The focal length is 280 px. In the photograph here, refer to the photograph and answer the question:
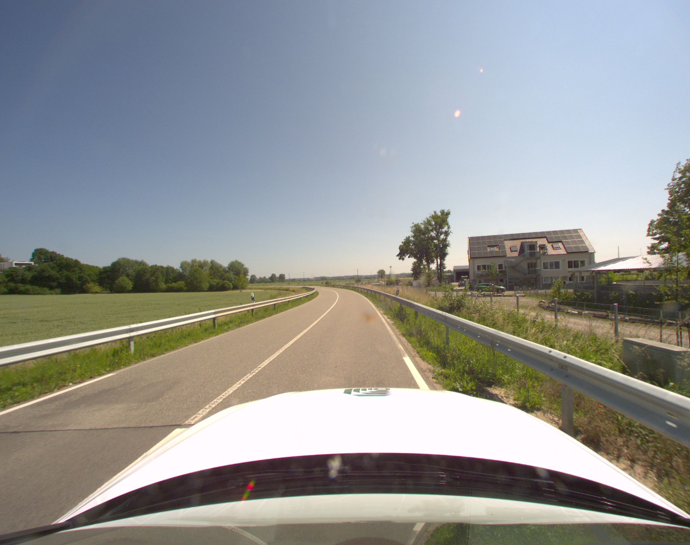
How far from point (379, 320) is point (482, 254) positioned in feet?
155

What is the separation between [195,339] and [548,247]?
5666 cm

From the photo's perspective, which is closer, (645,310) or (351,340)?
(351,340)

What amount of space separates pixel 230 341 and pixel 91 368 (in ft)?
10.4

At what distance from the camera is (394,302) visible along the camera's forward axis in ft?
60.1

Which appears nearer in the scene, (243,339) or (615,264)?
(243,339)

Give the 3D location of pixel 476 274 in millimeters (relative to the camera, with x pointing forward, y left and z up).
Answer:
(50737, -24419, -402)

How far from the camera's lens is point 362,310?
16257mm

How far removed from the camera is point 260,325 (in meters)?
12.2

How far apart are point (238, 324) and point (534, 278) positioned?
55.4 metres

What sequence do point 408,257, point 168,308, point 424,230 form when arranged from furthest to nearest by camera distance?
point 408,257
point 424,230
point 168,308

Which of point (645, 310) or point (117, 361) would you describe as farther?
point (645, 310)

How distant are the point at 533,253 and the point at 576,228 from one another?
8.61 meters

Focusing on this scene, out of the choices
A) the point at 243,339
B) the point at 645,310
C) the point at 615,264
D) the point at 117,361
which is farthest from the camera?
the point at 615,264

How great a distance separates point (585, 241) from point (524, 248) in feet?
31.1

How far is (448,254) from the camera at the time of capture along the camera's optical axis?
62601 mm

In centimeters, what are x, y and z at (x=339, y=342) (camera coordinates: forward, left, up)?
(760, 10, -185)

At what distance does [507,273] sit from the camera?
4749 centimetres

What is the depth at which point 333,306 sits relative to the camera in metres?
21.2

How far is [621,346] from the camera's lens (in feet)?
13.8

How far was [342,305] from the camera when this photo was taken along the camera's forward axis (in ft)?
68.6

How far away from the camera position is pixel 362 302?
24035mm

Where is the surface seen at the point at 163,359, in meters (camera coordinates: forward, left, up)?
(6.71, 4.08, -1.96)
